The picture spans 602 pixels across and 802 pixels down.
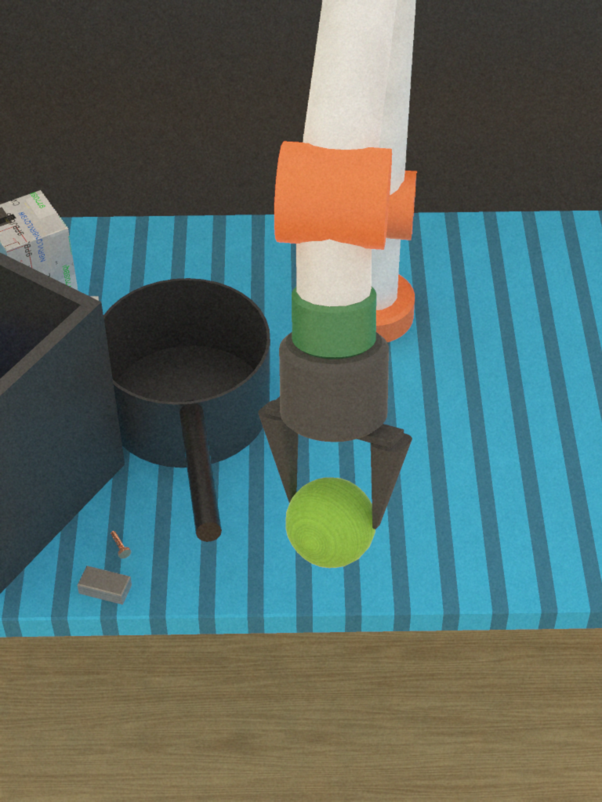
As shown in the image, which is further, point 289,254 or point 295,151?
point 289,254

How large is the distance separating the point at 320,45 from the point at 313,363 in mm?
217

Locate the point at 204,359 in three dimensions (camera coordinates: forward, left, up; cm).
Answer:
(153.8, 9.9, 4.2)

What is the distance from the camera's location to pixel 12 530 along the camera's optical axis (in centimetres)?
132.0

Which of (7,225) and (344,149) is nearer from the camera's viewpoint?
(344,149)

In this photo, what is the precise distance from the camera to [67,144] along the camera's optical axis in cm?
187.8

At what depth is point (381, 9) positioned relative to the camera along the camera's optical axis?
1.021 m

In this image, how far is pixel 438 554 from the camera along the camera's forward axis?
1.375 meters

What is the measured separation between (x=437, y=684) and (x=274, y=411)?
1.169 m

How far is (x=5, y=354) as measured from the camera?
1418 millimetres

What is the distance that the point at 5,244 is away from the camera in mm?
1524

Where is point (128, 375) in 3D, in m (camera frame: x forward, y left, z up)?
(1.524, 0.177, 0.026)

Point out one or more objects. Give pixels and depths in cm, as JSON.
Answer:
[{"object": "bolt", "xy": [123, 550], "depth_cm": 136.6}, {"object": "box", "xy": [37, 237], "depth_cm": 153.1}]

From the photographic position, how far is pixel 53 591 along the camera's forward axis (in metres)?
1.350

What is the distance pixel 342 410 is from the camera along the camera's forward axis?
1037mm

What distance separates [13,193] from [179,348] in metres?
0.507

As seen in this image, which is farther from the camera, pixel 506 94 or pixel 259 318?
pixel 506 94

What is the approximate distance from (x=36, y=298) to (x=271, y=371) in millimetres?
301
